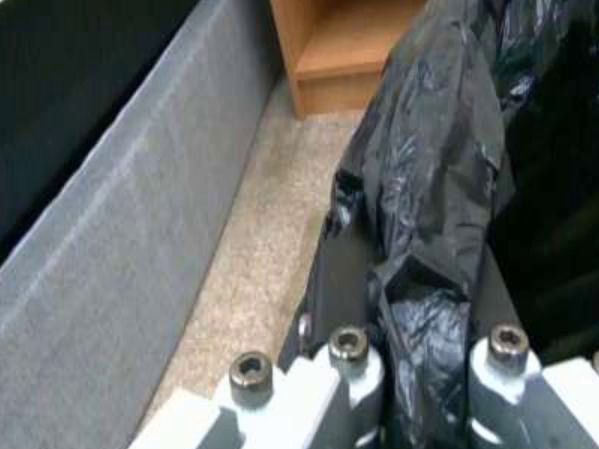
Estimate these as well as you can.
From the lens, the spot at (71,309) is about 466mm away.
In this image, the depth of the spot at (22,58) is roughly 467mm.
Measured from the camera, the spot at (584,107) is 157mm away.
Measured from the camera, the spot at (35,283) sits behind the spot at (502,17) by 308mm.
The depth of the spot at (293,149) exceeds that of the spot at (523,261) by 607mm.
